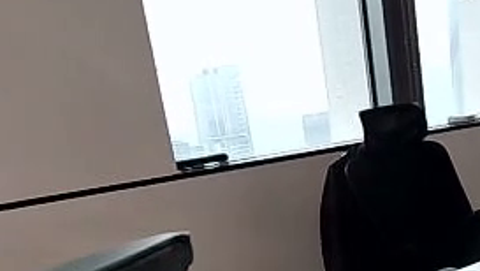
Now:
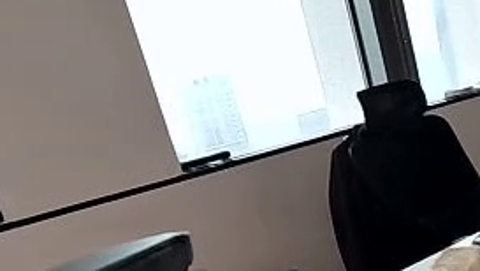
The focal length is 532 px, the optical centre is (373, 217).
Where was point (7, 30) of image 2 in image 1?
[21, 14]
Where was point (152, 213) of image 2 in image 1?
[144, 210]
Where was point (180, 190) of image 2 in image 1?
[174, 189]
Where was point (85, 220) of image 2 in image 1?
[75, 209]
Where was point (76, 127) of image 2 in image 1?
[77, 116]
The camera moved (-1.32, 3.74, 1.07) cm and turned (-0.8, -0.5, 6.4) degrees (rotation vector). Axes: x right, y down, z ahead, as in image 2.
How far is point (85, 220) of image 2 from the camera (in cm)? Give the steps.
In image 1: (75, 209)
Lens distortion: small
With the camera's turn undone = (75, 209) rotated by (0.8, 0.5, -6.4) degrees = (82, 234)
Disparity in y = 234 - 220 = 14 px
Pixels from centre = 234 - 217 = 17 px
Depth = (focal length * move down - pixels from centre * move ahead) / disparity = (532 * 3.74 - 17 * 1.07) / 14 = (1989.68 - 18.19) / 14 = 1971.49 / 14 = 140.8 cm
